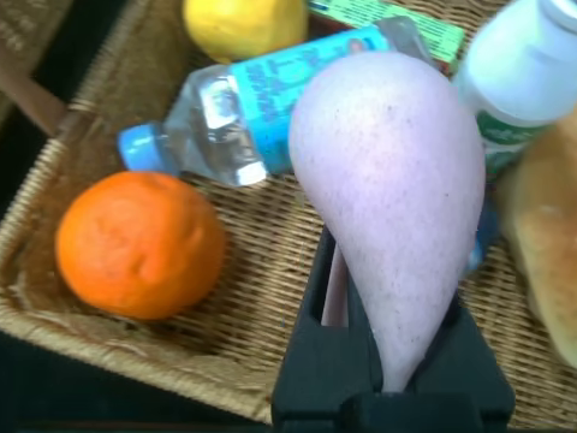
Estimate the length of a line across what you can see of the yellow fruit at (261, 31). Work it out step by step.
Physical size ≈ 6.6 cm
Endpoints: (188, 31), (305, 31)
Apparent size = 305 - 188 = 117 px
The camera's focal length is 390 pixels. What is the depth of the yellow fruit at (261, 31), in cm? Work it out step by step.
Depth = focal length · physical size / apparent size = 390 · 6.6 / 117 = 22.0 cm
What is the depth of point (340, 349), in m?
0.081
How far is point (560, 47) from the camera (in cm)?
13.1
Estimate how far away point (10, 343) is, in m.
0.220
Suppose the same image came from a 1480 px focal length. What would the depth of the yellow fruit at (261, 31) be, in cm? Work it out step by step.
Depth = focal length · physical size / apparent size = 1480 · 6.6 / 117 = 83.5 cm
